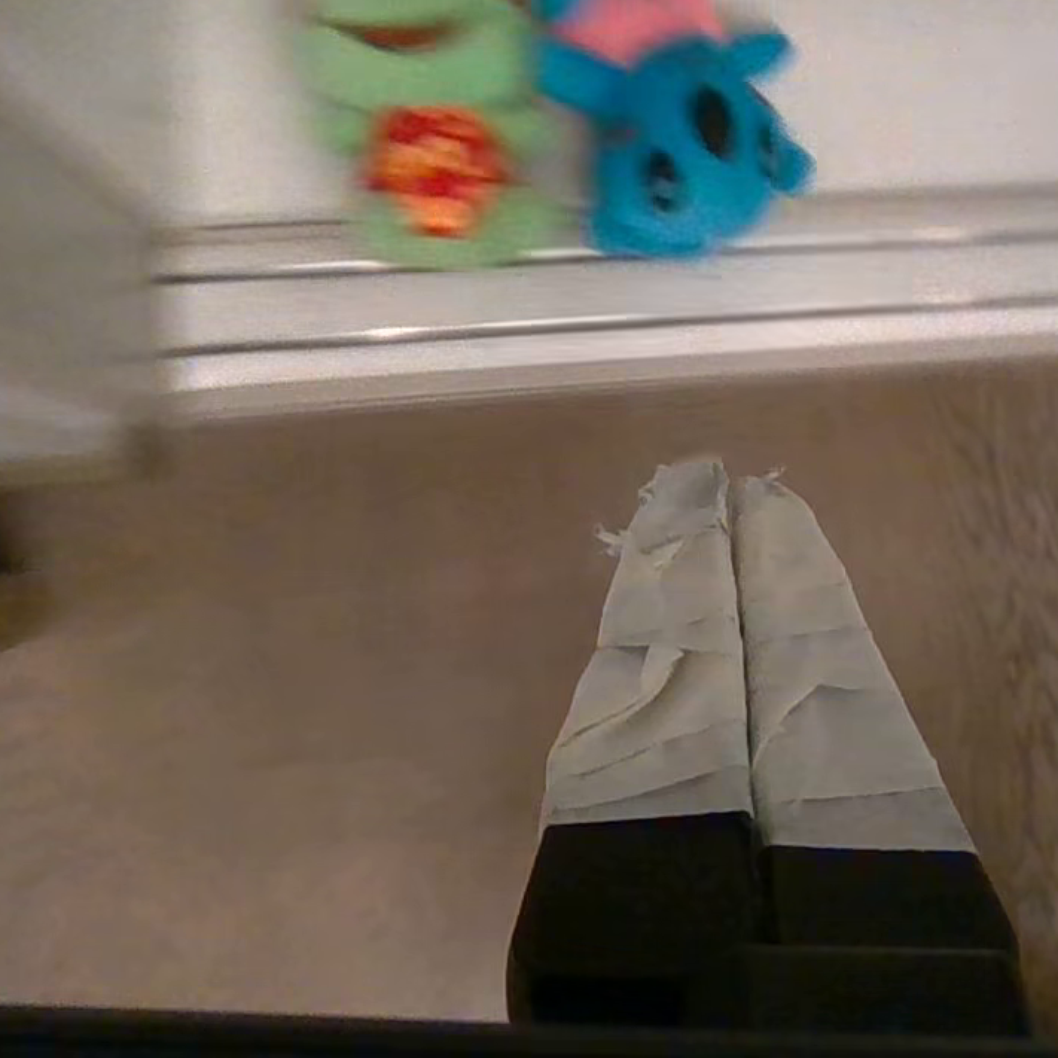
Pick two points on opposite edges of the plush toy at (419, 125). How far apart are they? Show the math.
Real size ≈ 11.5 cm
Endpoints: (319, 131), (544, 118)
Size in pixels = sqrt((544 - 319)^2 + (131 - 118)^2) = 225 px
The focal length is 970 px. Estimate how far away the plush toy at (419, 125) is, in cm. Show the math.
Depth = focal length * real size / size in pixels = 970 * 11.5 / 225 = 49.6 cm
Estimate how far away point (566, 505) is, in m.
0.635
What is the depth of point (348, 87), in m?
0.481
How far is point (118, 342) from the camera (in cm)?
46.0
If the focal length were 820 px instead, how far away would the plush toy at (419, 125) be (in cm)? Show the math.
Depth = focal length * real size / size in pixels = 820 * 11.5 / 225 = 41.9 cm
